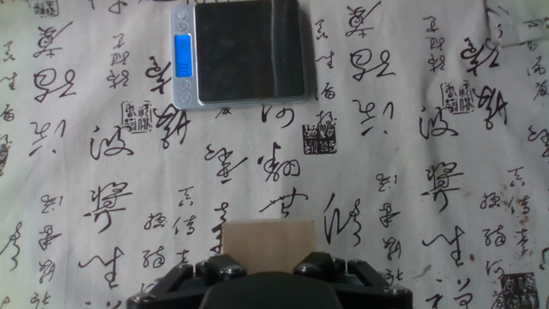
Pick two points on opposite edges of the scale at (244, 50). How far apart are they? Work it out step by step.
Real span ~ 12.1 cm
Edges: (173, 58), (304, 48)
Span in the image = sqrt((304 - 173)**2 + (58 - 48)**2) = 131 px
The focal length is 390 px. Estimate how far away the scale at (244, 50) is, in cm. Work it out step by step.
Distance from the camera = focal length * real span / span in the image = 390 * 12.1 / 131 = 36.0 cm
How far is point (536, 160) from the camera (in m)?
0.35
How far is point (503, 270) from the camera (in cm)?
33.8
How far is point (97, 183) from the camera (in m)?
0.35
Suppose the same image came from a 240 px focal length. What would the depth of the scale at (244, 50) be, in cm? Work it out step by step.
Distance from the camera = focal length * real span / span in the image = 240 * 12.1 / 131 = 22.2 cm
